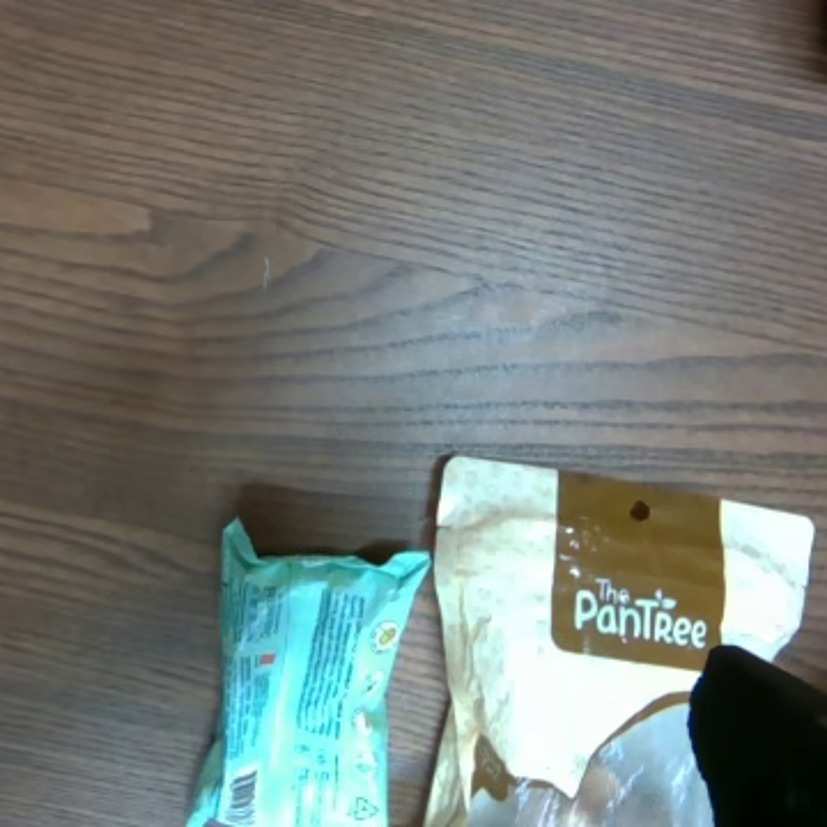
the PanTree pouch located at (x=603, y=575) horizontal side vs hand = Right.
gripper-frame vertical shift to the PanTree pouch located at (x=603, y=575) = 10.1 centimeters down.
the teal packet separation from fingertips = 17.5 centimeters.
